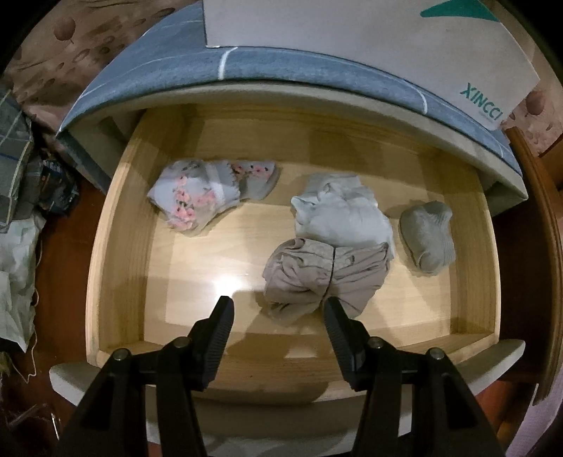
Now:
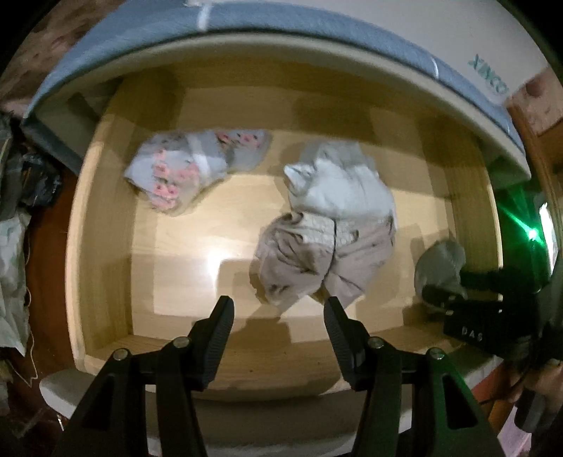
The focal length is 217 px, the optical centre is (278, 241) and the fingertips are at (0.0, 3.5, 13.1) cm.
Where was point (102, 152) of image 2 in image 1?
[128, 173]
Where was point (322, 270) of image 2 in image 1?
[320, 290]
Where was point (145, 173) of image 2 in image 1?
[166, 195]
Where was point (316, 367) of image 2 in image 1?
[309, 376]
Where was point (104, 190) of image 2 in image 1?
[128, 208]
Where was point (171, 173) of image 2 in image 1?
[190, 197]
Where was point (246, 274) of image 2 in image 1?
[252, 293]
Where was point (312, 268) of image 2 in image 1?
[312, 288]
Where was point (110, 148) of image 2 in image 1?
[135, 169]
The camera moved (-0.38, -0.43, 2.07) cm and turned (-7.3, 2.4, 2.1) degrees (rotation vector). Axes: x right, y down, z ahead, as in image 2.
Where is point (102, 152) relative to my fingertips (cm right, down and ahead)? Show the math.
Same point in image 1: (128, 173)
Lens distortion: too large to triangulate
Estimated depth ≈ 11.4 cm
Right of the camera ≈ -13.5 cm
Down from the camera ≈ -6.9 cm
From the fingertips = (right, down, depth) − fingertips = (-13.5, -6.9, 11.4) − (0.0, 3.5, 13.1) = (-13.5, -10.4, -1.7) cm
Would closing now pinch that exact spot? no
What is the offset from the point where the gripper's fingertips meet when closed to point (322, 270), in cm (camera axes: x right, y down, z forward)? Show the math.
Same point in image 1: (320, 290)
Lens distortion: too large to triangulate
Estimated depth ≈ 15.2 cm
Right of the camera = (x − centre x) × depth / focal length = (322 − 278) × 15.2 / 217 = 3.1 cm
Down from the camera = (y − centre y) × depth / focal length = (270 − 241) × 15.2 / 217 = 2.0 cm
From the fingertips = (right, down, depth) − fingertips = (3.1, 2.0, 15.2) − (0.0, 3.5, 13.1) = (3.1, -1.5, 2.1) cm
Would closing now pinch that exact spot? no
